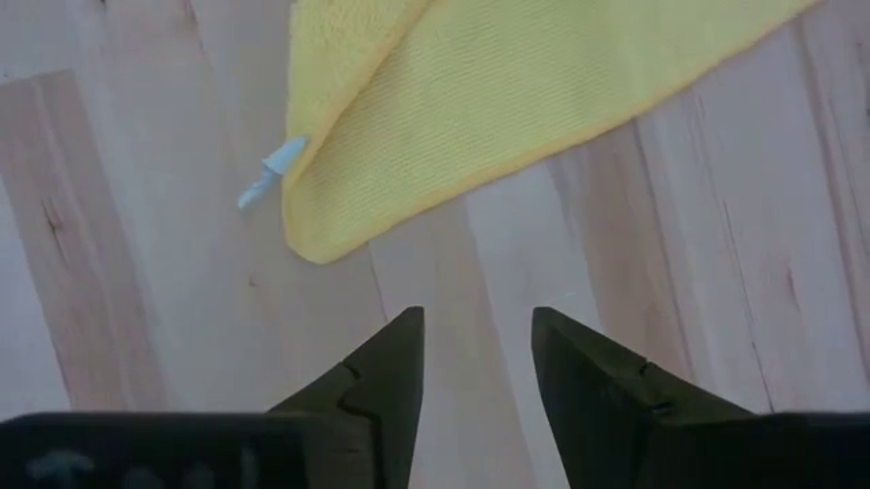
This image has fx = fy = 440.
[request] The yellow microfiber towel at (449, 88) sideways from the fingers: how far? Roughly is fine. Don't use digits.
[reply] left by six millimetres
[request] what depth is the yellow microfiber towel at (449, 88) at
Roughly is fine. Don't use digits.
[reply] one hundred eighty-one millimetres
